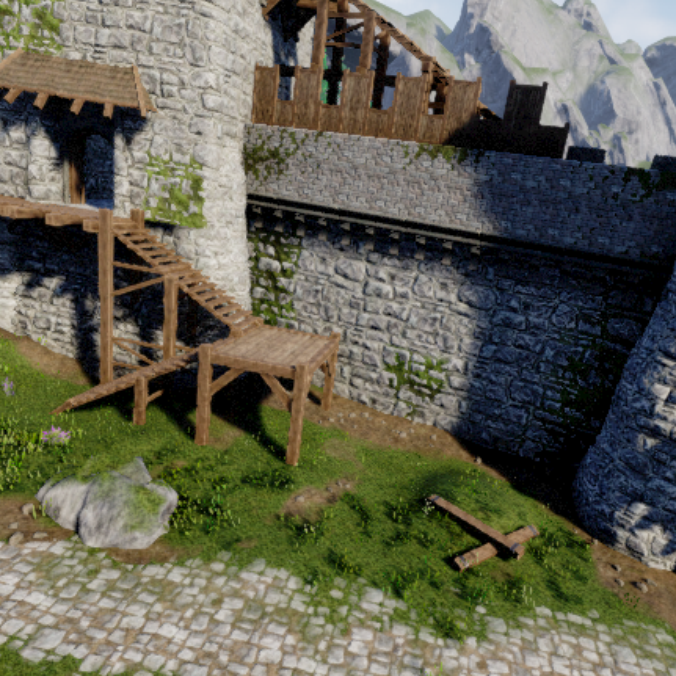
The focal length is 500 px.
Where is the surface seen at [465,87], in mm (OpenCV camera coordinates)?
(4236, -8236, 16279)

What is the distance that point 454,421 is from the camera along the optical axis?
725 inches

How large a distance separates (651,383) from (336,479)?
31.1 ft

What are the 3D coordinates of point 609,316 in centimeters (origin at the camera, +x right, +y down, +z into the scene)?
(872, -70, 1519)

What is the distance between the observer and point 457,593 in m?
11.4

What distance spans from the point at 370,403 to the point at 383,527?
6.96m

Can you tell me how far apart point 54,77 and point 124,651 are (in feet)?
58.4

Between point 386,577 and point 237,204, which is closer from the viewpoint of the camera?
point 386,577

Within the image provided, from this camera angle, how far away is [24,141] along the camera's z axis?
19.6 m

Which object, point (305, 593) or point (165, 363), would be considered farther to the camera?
point (165, 363)

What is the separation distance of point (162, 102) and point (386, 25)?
325 inches

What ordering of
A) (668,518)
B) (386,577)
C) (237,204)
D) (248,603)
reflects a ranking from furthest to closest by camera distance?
1. (237,204)
2. (668,518)
3. (386,577)
4. (248,603)

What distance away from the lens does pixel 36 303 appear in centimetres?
2125

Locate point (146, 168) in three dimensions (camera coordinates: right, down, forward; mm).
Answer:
(-6621, -5966, 18749)

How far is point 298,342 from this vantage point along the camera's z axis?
17.6m

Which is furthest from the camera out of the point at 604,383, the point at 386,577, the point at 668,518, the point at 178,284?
the point at 178,284

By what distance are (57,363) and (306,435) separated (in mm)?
10345

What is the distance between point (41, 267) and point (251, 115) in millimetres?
10138

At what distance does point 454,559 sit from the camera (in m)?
12.2

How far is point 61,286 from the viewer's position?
20984mm

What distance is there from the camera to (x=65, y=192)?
67.2 feet

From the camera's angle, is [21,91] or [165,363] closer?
[165,363]

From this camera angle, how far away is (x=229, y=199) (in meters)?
18.9
